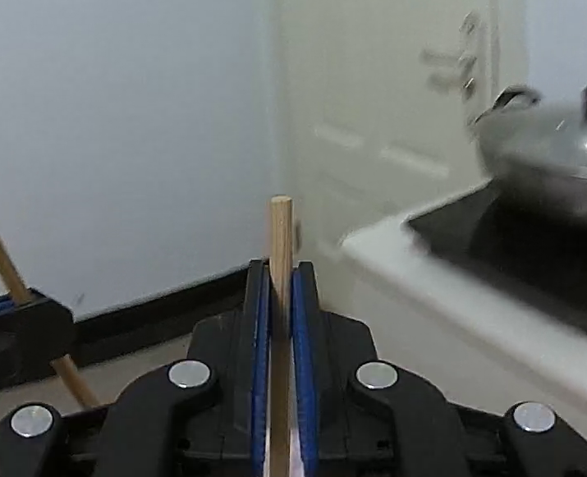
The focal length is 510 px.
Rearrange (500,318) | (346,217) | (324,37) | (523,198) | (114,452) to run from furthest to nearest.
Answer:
(346,217) > (324,37) > (523,198) > (500,318) > (114,452)

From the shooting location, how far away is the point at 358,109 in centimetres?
132.0

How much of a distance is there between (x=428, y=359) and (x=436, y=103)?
69.7cm

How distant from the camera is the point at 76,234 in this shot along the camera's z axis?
5.021 feet

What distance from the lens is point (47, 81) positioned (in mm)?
1310

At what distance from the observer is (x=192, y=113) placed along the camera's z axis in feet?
5.16

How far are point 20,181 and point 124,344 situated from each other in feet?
2.15

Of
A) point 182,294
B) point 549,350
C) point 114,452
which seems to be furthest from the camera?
point 182,294

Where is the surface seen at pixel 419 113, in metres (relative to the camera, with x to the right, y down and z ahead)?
(0.295, -0.282, 1.127)

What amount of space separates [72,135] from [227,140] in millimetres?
515

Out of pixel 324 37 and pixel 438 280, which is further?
pixel 324 37

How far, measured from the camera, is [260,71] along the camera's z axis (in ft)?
5.33

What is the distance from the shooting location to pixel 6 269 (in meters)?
0.13

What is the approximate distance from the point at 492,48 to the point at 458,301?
0.60 metres

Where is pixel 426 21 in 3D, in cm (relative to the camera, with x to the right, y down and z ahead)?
(29.5, -46.1, 100.4)

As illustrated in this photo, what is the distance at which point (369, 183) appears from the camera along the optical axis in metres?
1.39

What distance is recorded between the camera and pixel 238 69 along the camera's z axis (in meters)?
1.59

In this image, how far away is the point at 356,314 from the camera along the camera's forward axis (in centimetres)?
65.9

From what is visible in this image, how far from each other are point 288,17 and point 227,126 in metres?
0.41

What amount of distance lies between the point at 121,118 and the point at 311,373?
60.06 inches

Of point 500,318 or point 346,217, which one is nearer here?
point 500,318

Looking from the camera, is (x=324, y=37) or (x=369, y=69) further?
(x=324, y=37)

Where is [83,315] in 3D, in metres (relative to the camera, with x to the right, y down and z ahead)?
(-0.718, 0.287, 1.645)
